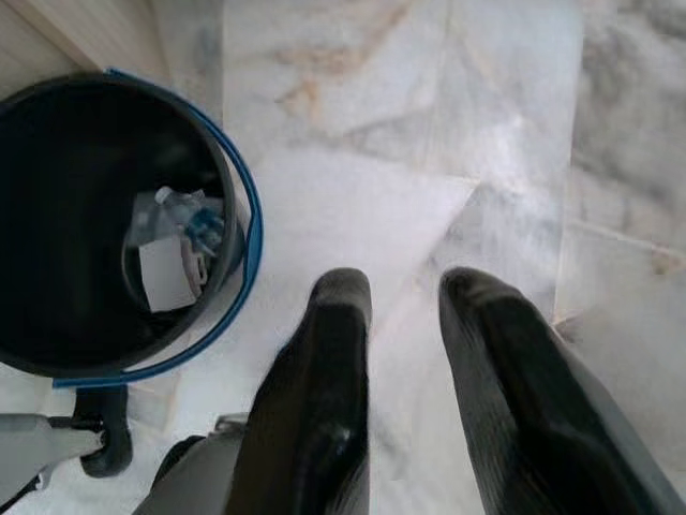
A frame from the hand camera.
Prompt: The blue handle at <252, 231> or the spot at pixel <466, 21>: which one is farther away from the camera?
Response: The spot at pixel <466, 21>

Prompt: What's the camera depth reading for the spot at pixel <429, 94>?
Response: ~699 millimeters

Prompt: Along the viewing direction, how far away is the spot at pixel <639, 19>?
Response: ~701 millimeters

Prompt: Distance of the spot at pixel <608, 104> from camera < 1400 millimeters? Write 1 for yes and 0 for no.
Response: 1

